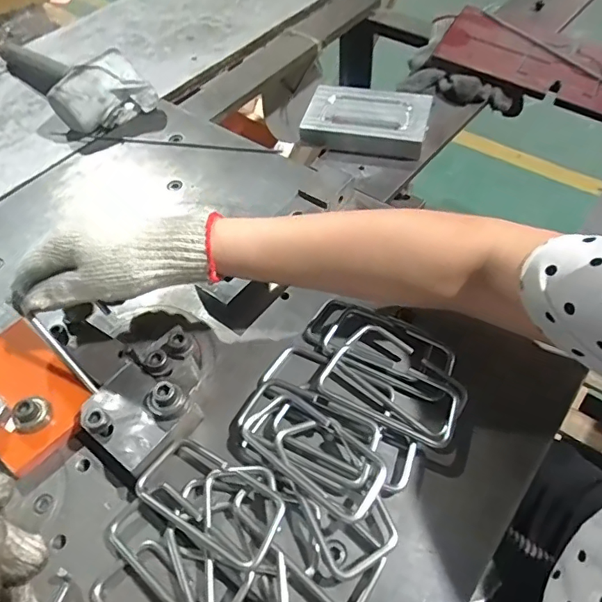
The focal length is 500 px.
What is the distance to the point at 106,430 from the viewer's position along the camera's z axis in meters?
0.362

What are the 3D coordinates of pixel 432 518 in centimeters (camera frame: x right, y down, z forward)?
(9.0, 14.9, 34.0)

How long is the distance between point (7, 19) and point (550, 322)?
2.588 metres

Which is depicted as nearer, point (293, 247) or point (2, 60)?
point (293, 247)

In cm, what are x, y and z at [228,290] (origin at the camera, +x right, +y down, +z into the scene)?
(-6.4, -0.9, 43.6)

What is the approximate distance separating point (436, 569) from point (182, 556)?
168mm

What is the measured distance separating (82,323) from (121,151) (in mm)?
275

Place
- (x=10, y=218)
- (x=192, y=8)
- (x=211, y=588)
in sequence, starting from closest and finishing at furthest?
(x=211, y=588), (x=10, y=218), (x=192, y=8)

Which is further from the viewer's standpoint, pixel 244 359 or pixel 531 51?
pixel 531 51

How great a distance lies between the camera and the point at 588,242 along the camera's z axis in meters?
0.318

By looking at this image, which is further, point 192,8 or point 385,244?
point 192,8

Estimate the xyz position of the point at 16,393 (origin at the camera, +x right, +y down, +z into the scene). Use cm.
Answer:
(-23.0, 7.4, 40.0)

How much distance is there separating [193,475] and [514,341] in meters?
0.270

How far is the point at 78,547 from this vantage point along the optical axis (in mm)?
343

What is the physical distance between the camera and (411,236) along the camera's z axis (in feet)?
1.185

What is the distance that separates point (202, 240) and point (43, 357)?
7.15 inches

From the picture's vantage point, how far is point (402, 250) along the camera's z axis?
36.2cm

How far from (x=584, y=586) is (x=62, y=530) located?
351 mm

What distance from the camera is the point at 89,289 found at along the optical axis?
364 millimetres

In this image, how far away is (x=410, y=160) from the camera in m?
0.560

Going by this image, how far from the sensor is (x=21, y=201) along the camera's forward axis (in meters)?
0.571

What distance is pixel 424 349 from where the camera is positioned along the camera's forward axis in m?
0.409

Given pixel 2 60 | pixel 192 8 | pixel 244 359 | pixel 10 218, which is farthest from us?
pixel 192 8
